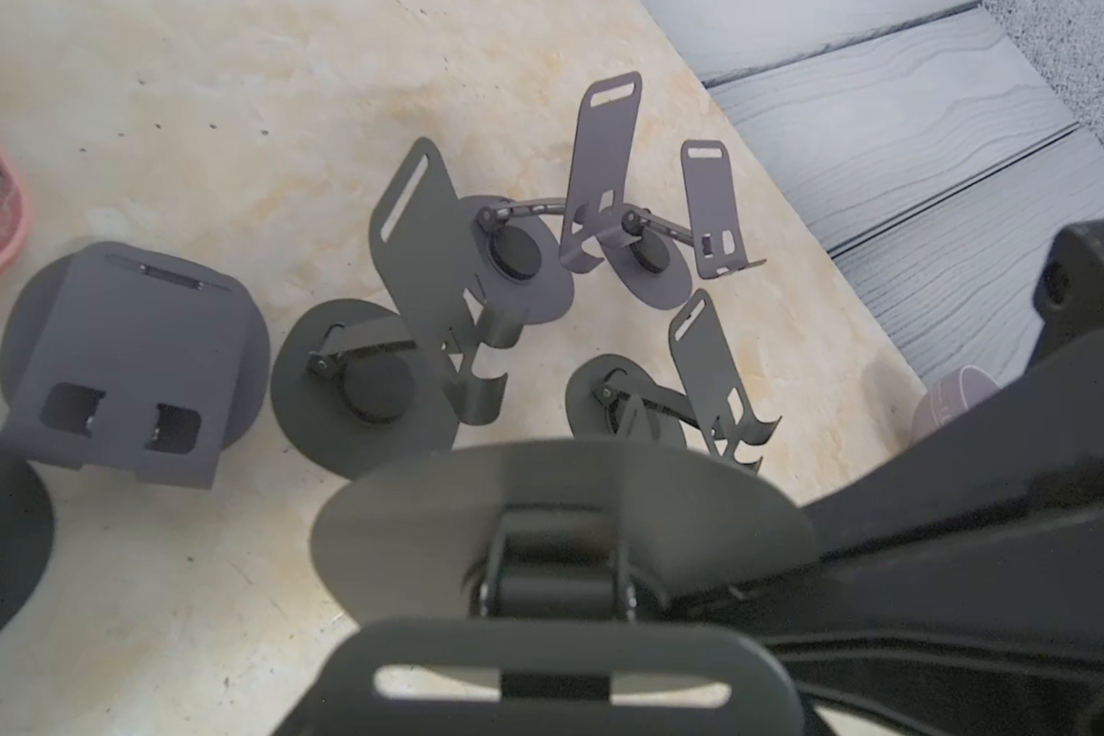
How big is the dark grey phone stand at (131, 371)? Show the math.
Physical span ≈ 7.5 cm
Edges: (115, 468), (152, 253)
Span in the image = √((152 − 115)² + (468 − 253)²) = 218 px
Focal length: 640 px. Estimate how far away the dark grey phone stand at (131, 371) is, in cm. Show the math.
Depth = focal length × physical span ÷ span in the image = 640 × 7.5 ÷ 218 = 22.0 cm
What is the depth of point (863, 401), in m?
0.536
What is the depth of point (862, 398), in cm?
53.5
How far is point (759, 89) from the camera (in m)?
0.656
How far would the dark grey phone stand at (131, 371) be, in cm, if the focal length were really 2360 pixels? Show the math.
Depth = focal length × physical span ÷ span in the image = 2360 × 7.5 ÷ 218 = 81.2 cm
